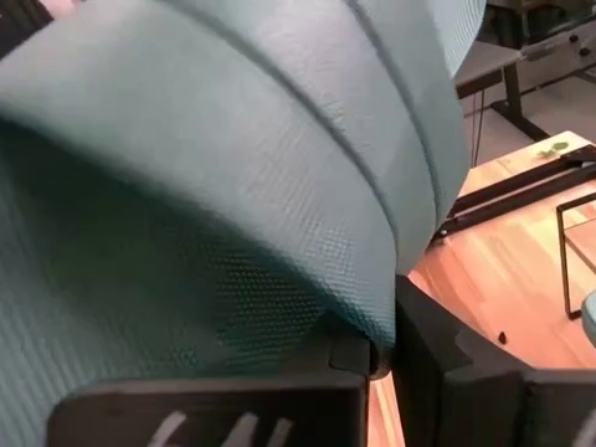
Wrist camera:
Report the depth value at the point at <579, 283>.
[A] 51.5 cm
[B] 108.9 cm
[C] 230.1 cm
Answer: A
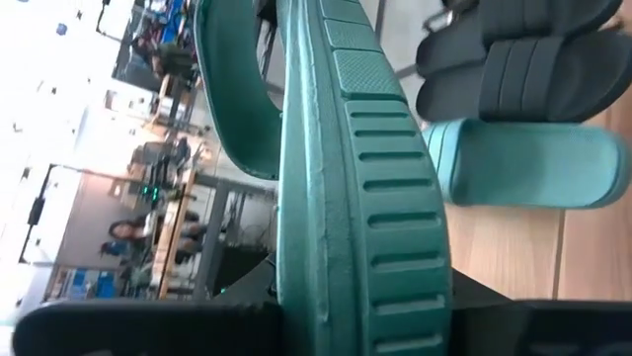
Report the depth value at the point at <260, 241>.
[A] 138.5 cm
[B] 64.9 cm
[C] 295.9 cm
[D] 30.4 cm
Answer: C
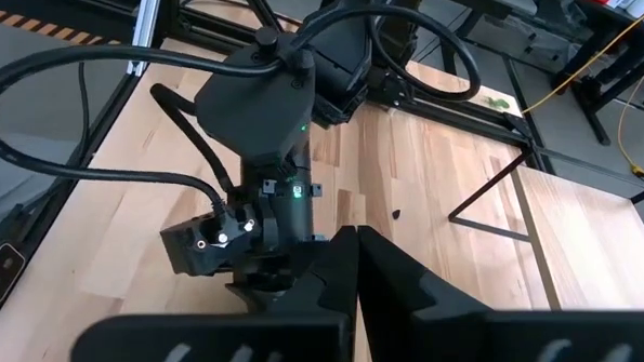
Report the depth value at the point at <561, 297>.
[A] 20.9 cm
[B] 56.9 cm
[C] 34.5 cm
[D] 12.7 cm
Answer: C
